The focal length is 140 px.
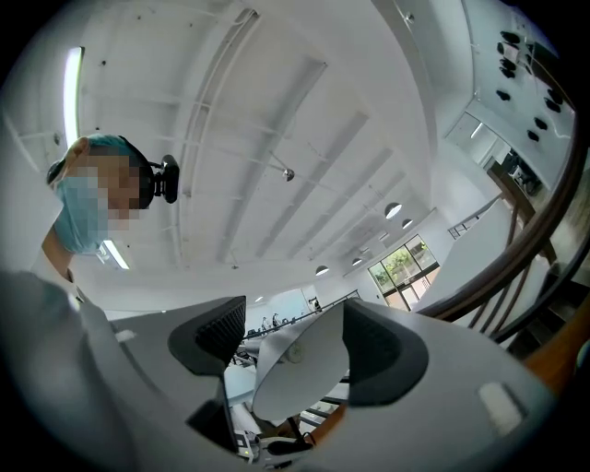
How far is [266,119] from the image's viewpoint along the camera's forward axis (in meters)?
1.999

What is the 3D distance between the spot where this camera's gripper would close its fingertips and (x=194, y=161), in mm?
2806

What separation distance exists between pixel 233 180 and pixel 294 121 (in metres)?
1.678

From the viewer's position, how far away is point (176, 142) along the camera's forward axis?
1.575 metres

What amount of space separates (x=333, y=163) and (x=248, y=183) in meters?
2.109

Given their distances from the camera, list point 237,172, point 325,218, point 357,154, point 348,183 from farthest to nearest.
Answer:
point 325,218
point 348,183
point 357,154
point 237,172

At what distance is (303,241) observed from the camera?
5516 millimetres

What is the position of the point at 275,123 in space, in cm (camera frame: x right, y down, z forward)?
(-26.2, -194.3, 211.1)

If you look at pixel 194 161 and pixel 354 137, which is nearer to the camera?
pixel 194 161

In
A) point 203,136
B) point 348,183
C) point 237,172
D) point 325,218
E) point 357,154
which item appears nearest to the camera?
point 203,136

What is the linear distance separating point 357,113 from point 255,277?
5957 mm

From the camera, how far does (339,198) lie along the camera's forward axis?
4.307m

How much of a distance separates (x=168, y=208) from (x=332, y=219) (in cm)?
483.2

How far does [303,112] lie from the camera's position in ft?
6.823

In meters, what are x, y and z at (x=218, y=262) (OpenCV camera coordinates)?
(-2.562, 1.081, 4.649)

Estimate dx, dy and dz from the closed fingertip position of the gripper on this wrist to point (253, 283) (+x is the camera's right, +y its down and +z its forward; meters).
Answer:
(-1.370, 1.908, 4.952)

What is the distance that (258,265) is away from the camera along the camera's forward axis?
5445mm

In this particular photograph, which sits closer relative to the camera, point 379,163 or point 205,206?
point 205,206

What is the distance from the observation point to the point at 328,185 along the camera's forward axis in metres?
3.718

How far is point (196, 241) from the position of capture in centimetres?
352.0

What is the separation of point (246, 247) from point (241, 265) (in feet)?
3.279

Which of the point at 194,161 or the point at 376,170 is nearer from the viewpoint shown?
the point at 194,161

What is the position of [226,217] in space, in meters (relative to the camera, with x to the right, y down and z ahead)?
(-1.636, -0.395, 3.384)

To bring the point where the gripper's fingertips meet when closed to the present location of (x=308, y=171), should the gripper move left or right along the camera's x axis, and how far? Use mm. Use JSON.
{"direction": "right", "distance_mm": 461}

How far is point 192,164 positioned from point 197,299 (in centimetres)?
420.3

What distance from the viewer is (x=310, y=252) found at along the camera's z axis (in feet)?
20.072

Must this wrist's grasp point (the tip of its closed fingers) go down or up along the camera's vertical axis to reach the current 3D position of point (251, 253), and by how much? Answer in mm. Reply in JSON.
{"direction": "down", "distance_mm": 742}
